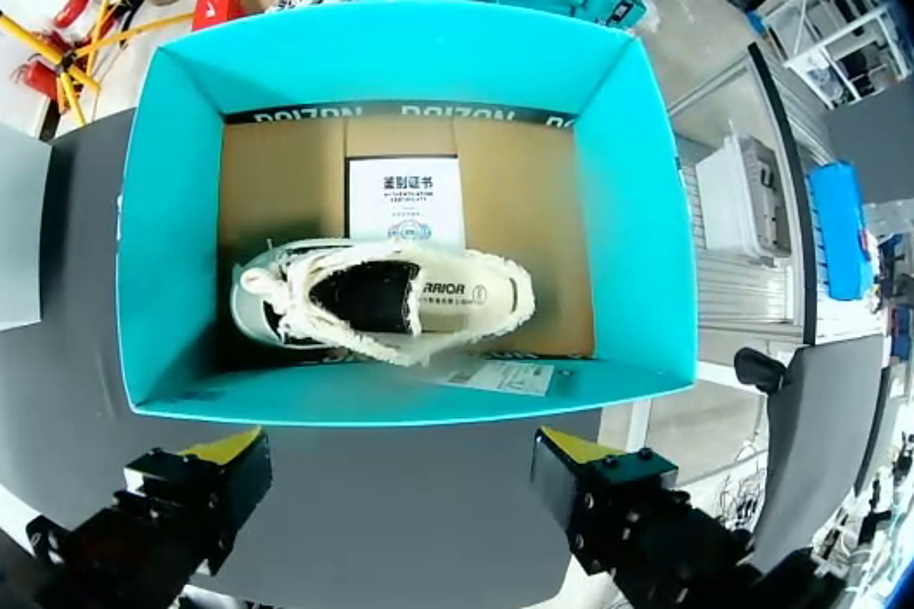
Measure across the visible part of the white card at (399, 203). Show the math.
Physical span ≈ 11.0 cm
Edge pixels: (348, 203), (461, 203)
Span in the image = 461 - 348 = 113 px
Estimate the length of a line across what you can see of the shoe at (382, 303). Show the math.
Physical span ≈ 8.0 cm
Edge pixels: (374, 357), (392, 241)
Span in the image = √((392 - 374)² + (357 - 241)²) = 117 px
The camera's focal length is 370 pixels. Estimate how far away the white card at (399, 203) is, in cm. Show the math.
Distance from the camera = focal length · physical span / span in the image = 370 · 11.0 / 113 = 36.0 cm
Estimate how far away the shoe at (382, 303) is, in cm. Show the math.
Distance from the camera = focal length · physical span / span in the image = 370 · 8.0 / 117 = 25.3 cm
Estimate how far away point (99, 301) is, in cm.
34.1
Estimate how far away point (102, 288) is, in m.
0.34
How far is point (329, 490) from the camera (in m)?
0.35
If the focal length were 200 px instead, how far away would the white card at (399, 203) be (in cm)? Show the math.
Distance from the camera = focal length · physical span / span in the image = 200 · 11.0 / 113 = 19.5 cm
